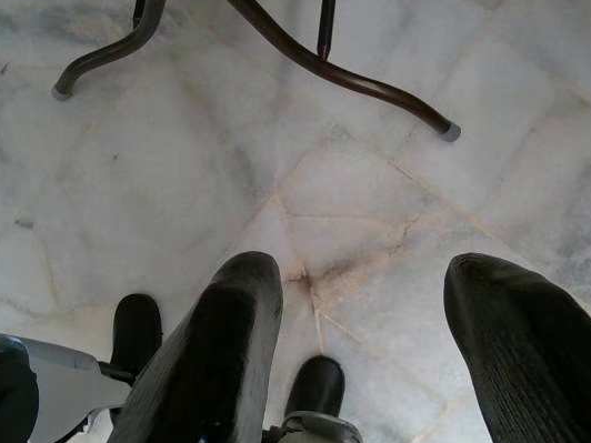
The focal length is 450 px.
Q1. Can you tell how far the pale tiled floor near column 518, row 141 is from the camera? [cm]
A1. 67.3 centimeters

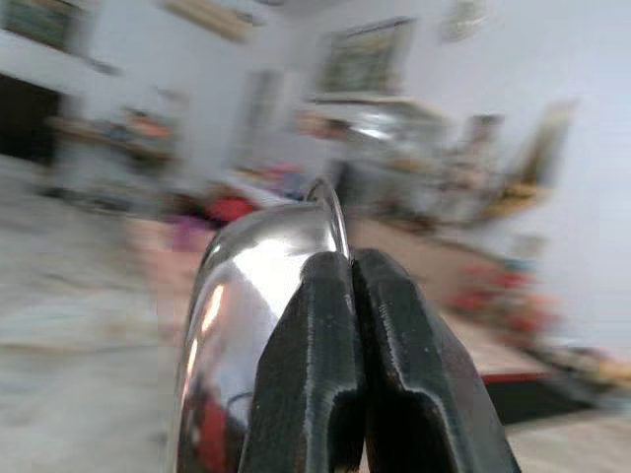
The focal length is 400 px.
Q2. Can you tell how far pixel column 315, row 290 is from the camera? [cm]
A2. 6.9 centimeters

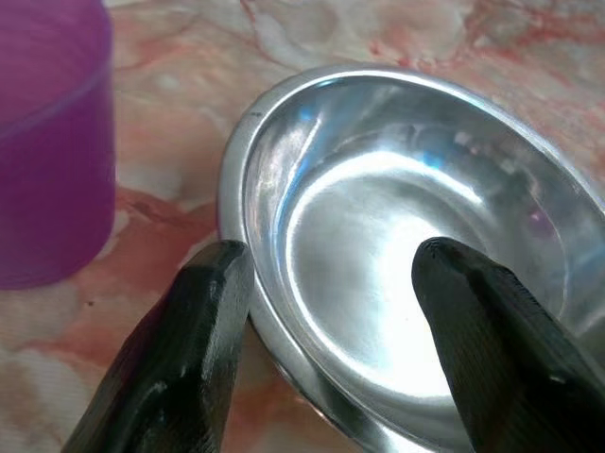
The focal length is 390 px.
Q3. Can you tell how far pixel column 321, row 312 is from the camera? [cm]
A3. 14.8 centimeters

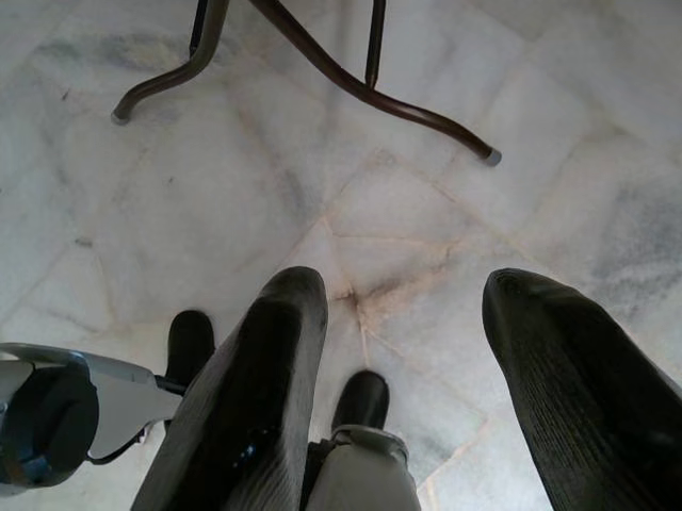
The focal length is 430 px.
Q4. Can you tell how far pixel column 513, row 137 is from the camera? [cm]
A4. 68.2 centimeters

